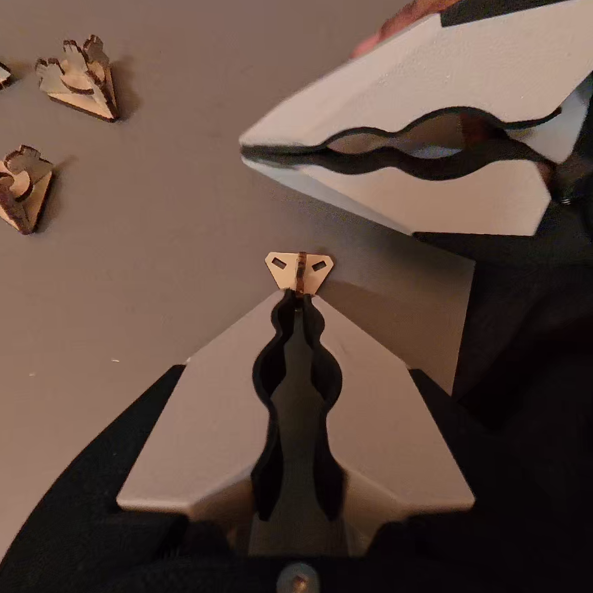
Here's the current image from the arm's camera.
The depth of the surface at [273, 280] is 16.3 centimetres.
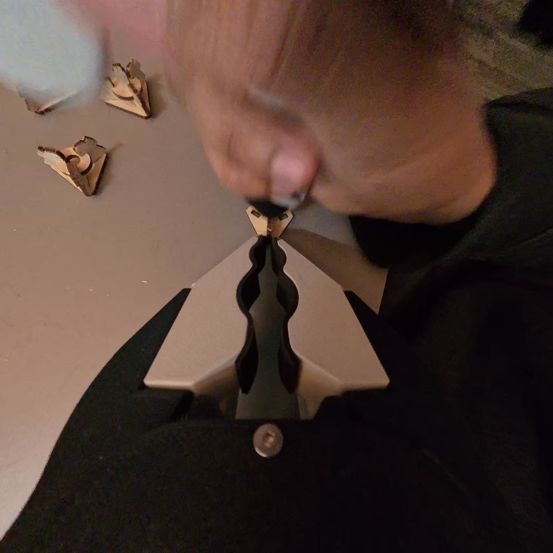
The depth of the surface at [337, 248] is 16.4 centimetres.
